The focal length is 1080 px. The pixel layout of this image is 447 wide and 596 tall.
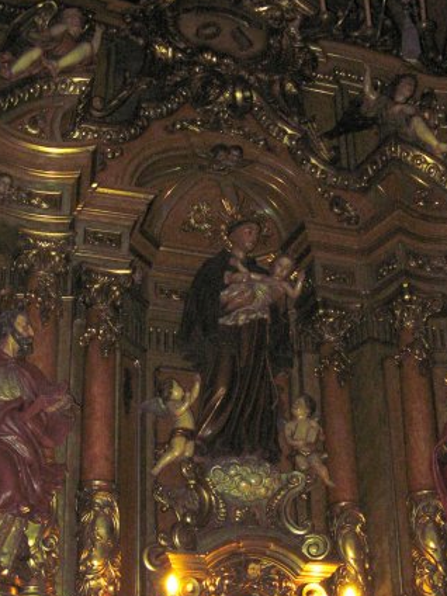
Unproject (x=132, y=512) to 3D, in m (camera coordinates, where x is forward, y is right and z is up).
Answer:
(9.90, -0.83, -1.97)

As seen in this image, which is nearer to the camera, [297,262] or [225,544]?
[225,544]

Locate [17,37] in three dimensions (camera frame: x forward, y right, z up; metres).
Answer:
(11.11, -2.11, 2.67)

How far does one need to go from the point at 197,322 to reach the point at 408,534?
293cm

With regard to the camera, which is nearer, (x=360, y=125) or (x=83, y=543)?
(x=83, y=543)

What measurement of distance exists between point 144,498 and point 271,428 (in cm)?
145

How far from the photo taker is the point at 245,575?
952 centimetres

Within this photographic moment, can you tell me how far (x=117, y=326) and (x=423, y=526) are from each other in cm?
345

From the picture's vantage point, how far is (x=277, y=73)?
39.6ft

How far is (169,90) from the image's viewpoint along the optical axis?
37.4 ft

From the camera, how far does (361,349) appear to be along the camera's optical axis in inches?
446

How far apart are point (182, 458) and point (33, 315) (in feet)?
6.28

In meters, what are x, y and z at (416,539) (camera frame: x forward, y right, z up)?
(10.02, 1.81, -2.26)

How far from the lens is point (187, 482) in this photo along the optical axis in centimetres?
997

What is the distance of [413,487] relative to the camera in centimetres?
1029

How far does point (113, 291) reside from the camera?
1031cm

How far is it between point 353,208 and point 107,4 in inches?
140

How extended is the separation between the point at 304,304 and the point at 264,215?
116 cm

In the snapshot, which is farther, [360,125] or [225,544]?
[360,125]

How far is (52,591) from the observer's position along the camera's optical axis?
8794mm

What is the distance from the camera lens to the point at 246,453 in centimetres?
1033
